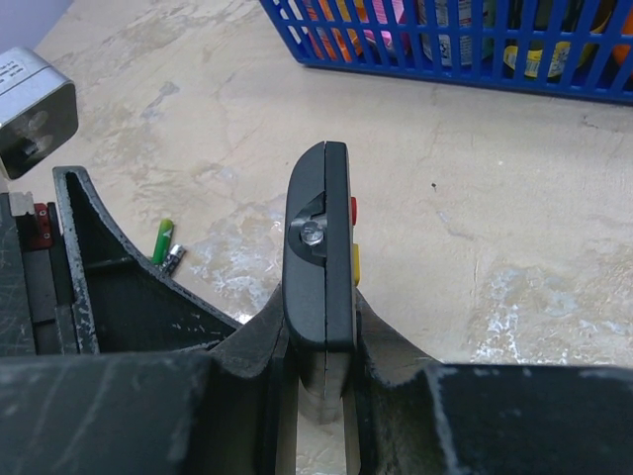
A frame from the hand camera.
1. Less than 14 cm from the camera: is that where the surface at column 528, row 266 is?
no
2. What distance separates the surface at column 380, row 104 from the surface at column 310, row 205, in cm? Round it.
28 cm
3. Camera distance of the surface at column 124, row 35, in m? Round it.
0.54 m
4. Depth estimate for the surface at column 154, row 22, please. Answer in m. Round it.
0.53 m
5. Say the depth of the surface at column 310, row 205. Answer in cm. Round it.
8 cm
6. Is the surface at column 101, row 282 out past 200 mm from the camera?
no
